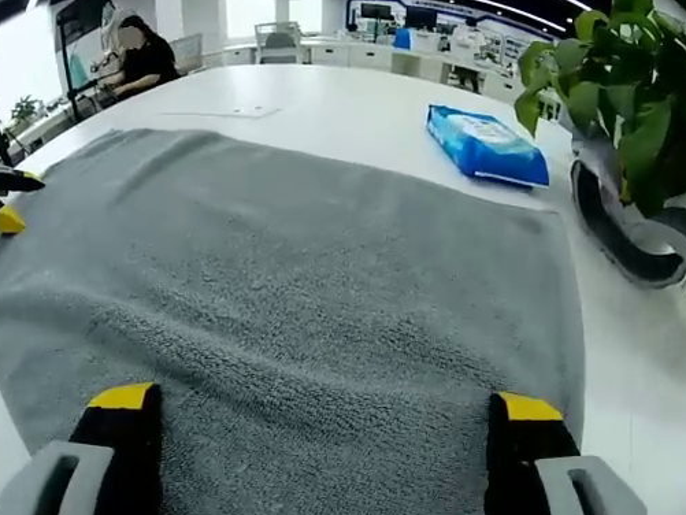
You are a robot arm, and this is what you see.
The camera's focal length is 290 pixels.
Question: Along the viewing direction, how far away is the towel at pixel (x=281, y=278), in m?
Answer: That's 0.157 m.

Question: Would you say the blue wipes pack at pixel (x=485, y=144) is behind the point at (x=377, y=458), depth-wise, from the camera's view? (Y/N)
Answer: Y

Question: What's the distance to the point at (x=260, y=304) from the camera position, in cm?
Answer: Somewhere near 14.3 cm.

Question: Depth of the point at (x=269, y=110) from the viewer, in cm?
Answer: Estimated at 39.6 cm.

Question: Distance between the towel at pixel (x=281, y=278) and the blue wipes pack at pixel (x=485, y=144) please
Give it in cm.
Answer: Somewhere around 23.4 cm.

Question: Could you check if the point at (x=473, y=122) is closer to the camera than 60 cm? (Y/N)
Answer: Y

